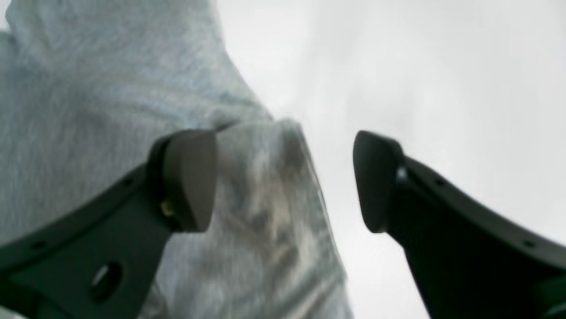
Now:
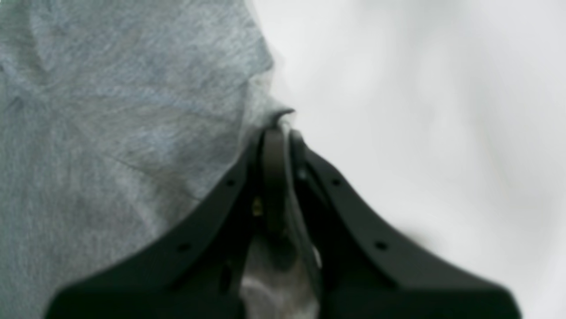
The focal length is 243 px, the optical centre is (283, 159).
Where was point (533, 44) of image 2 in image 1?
[372, 62]
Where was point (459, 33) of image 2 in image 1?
[337, 53]
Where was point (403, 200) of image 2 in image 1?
[310, 142]
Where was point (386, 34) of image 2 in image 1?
[299, 49]
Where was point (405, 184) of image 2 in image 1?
[311, 132]
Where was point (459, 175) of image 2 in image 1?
[339, 127]
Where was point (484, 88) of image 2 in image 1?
[349, 82]
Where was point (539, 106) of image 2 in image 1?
[375, 93]
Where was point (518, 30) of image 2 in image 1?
[364, 55]
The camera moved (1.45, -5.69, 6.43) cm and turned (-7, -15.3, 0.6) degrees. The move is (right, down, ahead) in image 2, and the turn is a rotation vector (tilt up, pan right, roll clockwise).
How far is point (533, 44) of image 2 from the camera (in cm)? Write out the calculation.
Same point in image 1: (372, 62)
Lens distortion: too large to triangulate
Depth by eye ≈ 10.6 cm
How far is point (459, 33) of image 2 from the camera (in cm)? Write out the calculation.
Same point in image 1: (337, 53)
Lens distortion: small
Corrected for the turn = (337, 53) rotated by (7, 15.3, -0.6) degrees = (417, 0)
Parallax in x = 417 - 459 = -42 px
Pixels from centre = 417 - 283 = 134 px
Depth = (focal length · move right - pixels from centre · move ahead) / parallax = (243 · 1.45 - 134 · 6.43) / (-42) = (352.35 - 861.62) / (-42) = -509.27 / (-42) = 12.1 cm
